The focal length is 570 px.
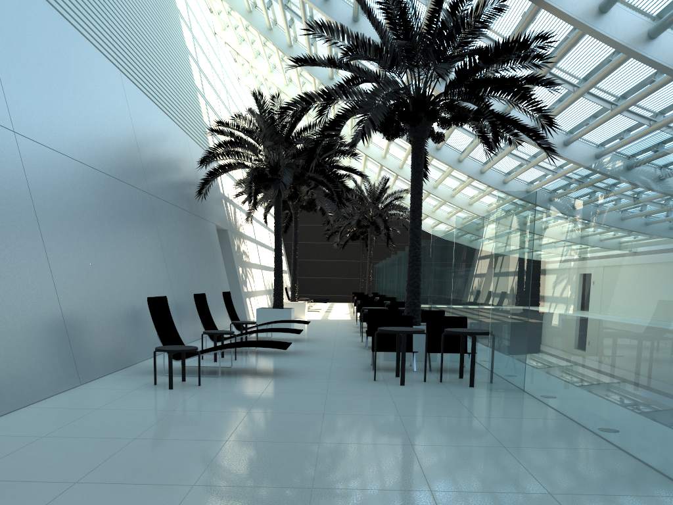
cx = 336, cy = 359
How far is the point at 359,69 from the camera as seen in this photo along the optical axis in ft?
33.5

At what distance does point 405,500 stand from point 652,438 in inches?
87.3

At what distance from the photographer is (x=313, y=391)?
7482 millimetres

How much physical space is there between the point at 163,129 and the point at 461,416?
1184cm

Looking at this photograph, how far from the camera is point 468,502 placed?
12.4ft

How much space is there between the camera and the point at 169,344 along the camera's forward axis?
8.65 metres

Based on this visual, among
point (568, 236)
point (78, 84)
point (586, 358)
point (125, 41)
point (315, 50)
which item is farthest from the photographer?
point (315, 50)

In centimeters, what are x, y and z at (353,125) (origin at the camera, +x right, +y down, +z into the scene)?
(76, -1059, 2594)

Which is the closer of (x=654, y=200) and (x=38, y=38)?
(x=654, y=200)

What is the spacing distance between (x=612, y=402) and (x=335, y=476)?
2773 mm

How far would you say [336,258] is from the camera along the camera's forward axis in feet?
134

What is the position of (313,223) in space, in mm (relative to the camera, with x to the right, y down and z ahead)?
(-1606, -9626, 40593)

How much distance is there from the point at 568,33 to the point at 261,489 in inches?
466

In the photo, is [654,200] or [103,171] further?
[103,171]

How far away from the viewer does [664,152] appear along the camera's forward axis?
4480 mm

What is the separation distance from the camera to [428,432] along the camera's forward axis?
5505mm

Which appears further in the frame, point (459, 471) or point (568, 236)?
point (568, 236)

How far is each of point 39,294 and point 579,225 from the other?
6.31m

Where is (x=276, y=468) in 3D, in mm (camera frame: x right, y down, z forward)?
(-459, 833, 4371)

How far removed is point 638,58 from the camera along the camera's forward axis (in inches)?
395

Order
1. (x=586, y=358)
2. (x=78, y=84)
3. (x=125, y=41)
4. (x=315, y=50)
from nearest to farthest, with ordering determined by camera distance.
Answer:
1. (x=586, y=358)
2. (x=78, y=84)
3. (x=125, y=41)
4. (x=315, y=50)

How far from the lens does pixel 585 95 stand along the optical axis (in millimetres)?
12962

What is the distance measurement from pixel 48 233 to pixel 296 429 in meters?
4.57
